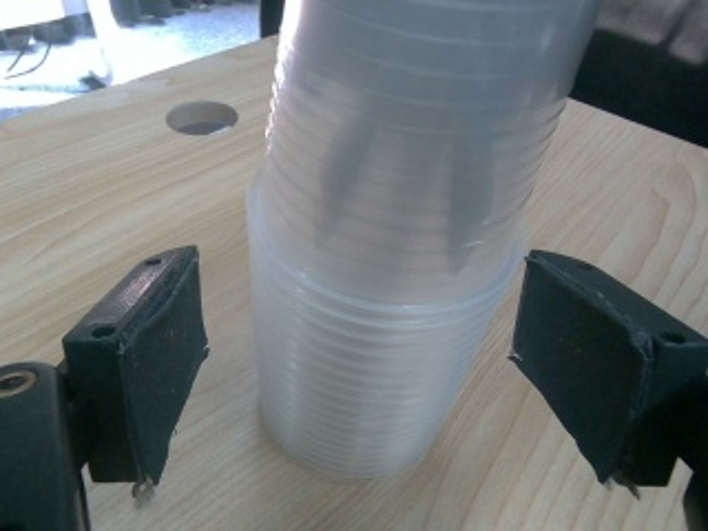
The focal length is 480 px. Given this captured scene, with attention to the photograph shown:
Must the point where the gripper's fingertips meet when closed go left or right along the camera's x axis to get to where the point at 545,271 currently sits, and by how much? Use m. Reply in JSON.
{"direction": "right", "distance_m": 0.035}

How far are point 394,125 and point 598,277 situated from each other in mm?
45

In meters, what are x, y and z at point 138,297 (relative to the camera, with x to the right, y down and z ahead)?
(-0.035, 0.005, 0.075)

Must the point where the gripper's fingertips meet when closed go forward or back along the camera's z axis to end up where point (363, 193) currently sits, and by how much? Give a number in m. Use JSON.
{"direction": "back", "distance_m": 0.022}

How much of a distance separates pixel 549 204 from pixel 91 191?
10.66 inches

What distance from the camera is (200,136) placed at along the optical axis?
31.6 centimetres

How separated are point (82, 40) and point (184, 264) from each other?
219.1 centimetres

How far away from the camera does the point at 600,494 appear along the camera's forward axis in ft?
0.58

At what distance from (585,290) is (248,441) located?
0.429 ft

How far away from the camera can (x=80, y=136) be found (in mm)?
300

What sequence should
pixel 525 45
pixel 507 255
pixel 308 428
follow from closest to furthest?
1. pixel 525 45
2. pixel 507 255
3. pixel 308 428

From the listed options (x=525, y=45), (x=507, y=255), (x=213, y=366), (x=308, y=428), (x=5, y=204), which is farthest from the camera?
(x=5, y=204)

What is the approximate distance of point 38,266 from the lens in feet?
0.71

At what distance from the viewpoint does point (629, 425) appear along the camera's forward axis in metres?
0.07

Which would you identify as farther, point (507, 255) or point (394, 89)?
point (507, 255)

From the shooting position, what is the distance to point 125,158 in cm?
28.9

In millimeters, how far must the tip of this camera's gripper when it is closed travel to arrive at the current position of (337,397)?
32

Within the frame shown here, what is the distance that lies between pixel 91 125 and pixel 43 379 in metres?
0.31

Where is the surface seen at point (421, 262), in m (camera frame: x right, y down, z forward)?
(0.014, -0.001, 0.101)

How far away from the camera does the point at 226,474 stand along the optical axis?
16.3 cm

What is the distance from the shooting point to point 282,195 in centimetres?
10.3

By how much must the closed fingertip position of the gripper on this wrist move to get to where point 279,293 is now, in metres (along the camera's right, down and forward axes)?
(-0.018, -0.001, 0.001)

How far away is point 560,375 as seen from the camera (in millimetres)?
90

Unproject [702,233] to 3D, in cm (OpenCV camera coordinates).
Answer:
(20.4, -1.9, 29.8)

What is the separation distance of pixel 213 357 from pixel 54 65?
6.362ft

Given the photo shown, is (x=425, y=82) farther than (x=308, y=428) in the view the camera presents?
No

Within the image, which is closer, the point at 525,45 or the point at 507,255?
the point at 525,45
